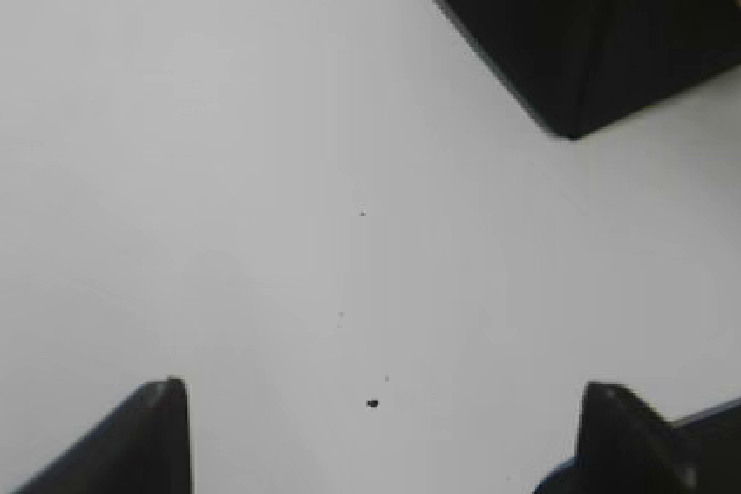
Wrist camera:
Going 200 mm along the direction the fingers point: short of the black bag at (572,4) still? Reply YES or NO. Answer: YES
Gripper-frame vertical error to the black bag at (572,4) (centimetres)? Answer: 2.7 cm up
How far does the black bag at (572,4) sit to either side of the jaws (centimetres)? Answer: 8.9 cm to the right
